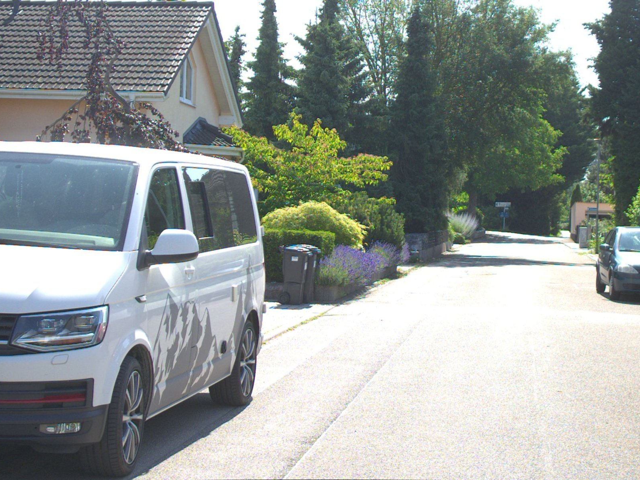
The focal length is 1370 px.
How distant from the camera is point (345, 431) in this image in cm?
923

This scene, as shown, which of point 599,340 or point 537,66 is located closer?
point 599,340

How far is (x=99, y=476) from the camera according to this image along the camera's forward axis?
746 centimetres

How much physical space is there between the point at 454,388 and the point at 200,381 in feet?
10.1

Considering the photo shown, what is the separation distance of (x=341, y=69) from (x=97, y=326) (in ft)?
127

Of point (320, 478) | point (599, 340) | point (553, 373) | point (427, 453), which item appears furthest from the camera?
point (599, 340)

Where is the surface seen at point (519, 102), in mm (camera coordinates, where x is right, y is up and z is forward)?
(7763, 5326, 53395)

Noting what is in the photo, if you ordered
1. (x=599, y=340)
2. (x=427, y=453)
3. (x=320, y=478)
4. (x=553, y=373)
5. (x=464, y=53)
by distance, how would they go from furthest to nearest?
(x=464, y=53) → (x=599, y=340) → (x=553, y=373) → (x=427, y=453) → (x=320, y=478)

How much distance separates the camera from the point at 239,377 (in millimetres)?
10386

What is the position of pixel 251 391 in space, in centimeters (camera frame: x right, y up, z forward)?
(-52, -113, 1036)

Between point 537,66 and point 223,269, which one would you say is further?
point 537,66

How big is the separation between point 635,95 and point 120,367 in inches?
1833

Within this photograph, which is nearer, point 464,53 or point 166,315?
point 166,315

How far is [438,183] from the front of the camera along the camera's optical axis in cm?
4864

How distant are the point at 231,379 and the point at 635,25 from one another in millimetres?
45547

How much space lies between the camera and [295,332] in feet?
56.4

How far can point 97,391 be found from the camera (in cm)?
712

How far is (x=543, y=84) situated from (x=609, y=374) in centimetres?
4152

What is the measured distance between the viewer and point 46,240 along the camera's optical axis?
25.1ft

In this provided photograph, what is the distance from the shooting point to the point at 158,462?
7.99 meters

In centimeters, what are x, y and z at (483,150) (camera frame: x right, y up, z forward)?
(639, 349, 5364)

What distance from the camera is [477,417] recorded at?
33.0 feet

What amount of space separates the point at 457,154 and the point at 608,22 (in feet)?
26.4
